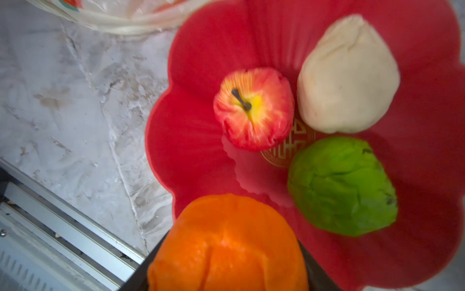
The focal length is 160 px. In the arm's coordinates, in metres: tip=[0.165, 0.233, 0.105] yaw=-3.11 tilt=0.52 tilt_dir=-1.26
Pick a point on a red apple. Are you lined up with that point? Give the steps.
Red apple: pixel (254, 98)
Spot straight below the gripper: (242, 196)
Error right in the picture ≈ 0.014 m
Error up in the picture ≈ 0.082 m
Picture right, in the arm's axes = (cos(yaw), sin(yaw)) = (cos(-3.11), sin(-3.11)) = (-1.000, -0.032)
Picture up, in the arm's axes = (-sin(yaw), cos(yaw)) = (0.032, -1.000)
Move = error right × picture right + error up × picture up = 0.014 × (-1.000, -0.032) + 0.082 × (0.032, -1.000) = (-0.011, -0.082) m
Target = tip + move = (0.165, 0.233) + (-0.011, -0.082) = (0.154, 0.151) m
Length of the move = √((-0.011)² + (-0.082)²) = 0.083 m
Lined up (within 0.02 m)? 0.083 ≥ 0.02, so no
